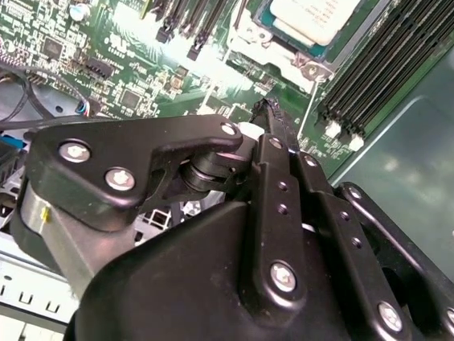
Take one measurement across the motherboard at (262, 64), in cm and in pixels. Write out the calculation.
Physical span ≈ 28.5 cm
Endpoints: (10, 64), (431, 64)
Span in the image = 431 − 10 = 421 px
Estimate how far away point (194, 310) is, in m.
0.06
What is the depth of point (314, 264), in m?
0.08
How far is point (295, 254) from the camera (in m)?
0.07
